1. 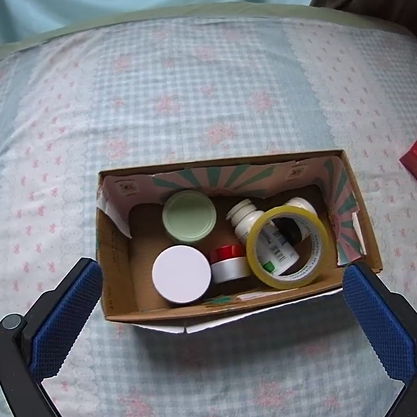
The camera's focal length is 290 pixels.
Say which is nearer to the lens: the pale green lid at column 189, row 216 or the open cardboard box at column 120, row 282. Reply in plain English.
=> The nearer one is the open cardboard box.
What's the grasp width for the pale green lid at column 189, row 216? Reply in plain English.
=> Around 7.0 centimetres across.
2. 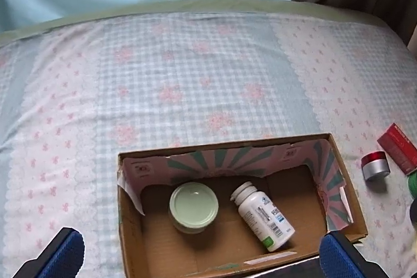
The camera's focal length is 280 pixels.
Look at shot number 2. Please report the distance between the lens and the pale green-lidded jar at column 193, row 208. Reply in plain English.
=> It's about 39.1 centimetres away.
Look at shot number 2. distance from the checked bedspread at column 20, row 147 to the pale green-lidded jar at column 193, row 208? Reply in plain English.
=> Best guess: 36.0 centimetres.
